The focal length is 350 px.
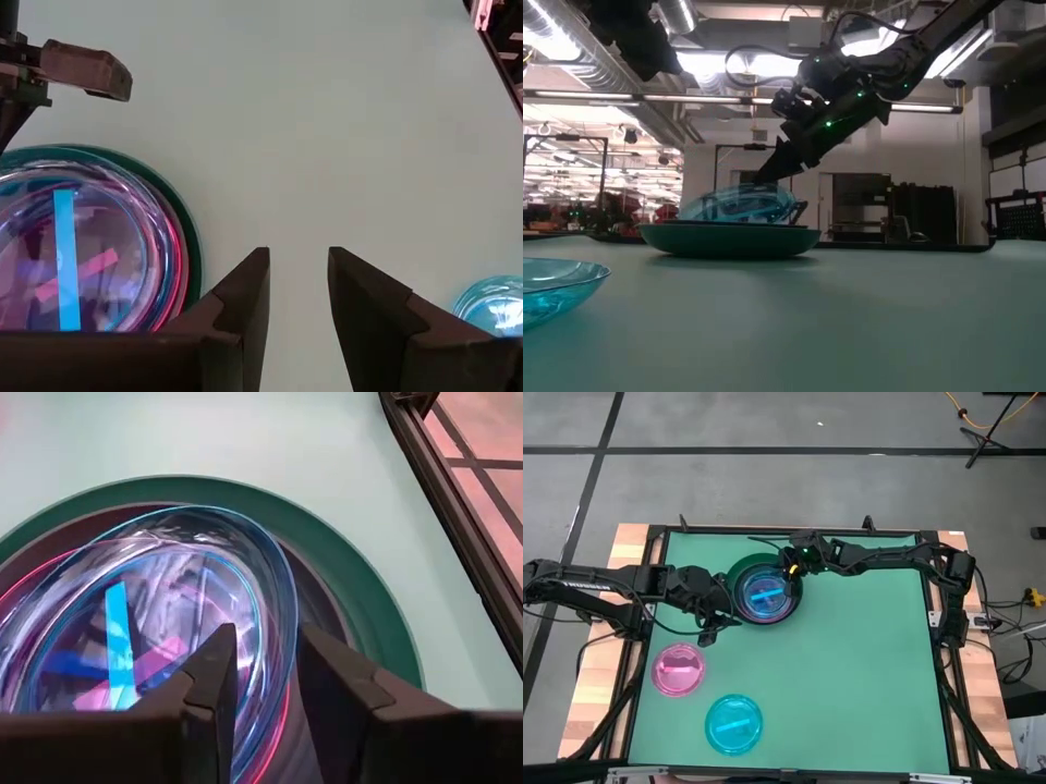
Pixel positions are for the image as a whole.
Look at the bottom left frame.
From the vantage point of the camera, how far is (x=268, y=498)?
24.9cm

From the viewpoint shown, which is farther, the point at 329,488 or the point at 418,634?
the point at 329,488

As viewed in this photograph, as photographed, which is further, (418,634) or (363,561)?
(418,634)

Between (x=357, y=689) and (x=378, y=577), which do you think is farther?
(x=378, y=577)

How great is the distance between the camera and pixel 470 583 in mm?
290

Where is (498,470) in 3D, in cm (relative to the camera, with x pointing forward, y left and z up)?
(199.7, -125.7, 63.0)

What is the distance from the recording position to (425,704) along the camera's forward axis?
63 millimetres

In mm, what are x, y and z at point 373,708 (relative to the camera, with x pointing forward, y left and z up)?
(62, -19, -21)

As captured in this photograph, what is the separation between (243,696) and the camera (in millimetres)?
156

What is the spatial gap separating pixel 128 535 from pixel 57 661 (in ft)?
0.256

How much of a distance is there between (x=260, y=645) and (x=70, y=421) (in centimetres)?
29.6

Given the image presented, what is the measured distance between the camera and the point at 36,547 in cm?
18.7

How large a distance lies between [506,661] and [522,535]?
1820 mm

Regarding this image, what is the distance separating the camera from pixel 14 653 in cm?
16.5

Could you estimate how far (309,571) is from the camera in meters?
0.213

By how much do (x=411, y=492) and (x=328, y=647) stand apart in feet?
0.967

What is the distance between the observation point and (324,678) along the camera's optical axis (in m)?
0.082

